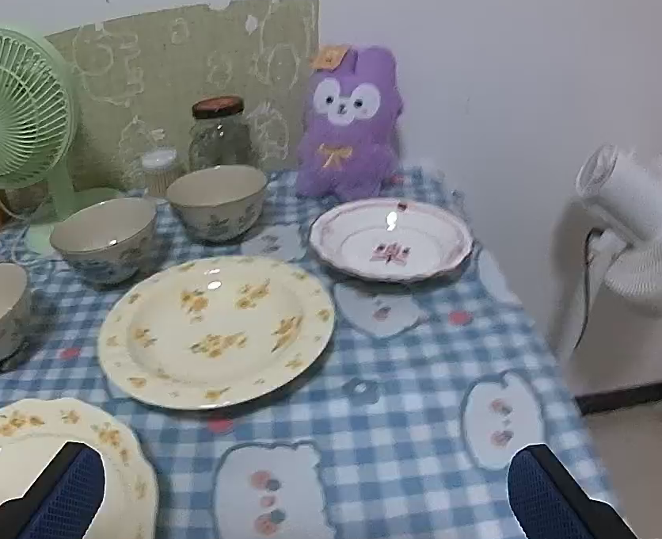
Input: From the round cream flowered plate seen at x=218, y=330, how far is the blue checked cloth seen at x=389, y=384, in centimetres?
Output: about 16.5cm
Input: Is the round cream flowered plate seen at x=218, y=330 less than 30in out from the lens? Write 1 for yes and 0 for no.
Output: 1
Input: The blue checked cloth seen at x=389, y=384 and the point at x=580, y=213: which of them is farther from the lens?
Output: the point at x=580, y=213
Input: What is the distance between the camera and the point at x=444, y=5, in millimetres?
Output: about 633mm
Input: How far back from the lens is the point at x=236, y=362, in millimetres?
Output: about 399mm
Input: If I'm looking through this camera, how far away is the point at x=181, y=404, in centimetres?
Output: about 32.6cm
